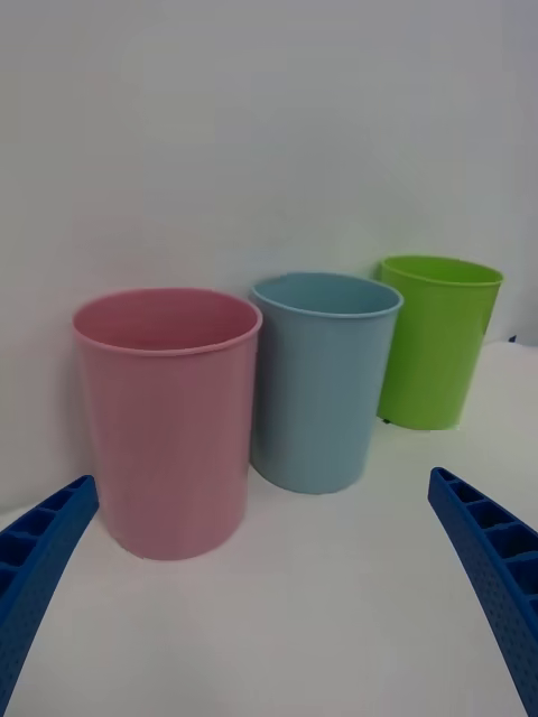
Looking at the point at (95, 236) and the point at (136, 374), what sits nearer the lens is the point at (136, 374).
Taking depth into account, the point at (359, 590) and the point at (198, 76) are 20 inches apart.
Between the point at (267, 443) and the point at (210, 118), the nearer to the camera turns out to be the point at (210, 118).
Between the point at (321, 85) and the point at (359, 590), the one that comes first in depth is the point at (359, 590).
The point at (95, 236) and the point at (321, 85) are 12 inches apart.
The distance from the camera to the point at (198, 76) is 16 inches.
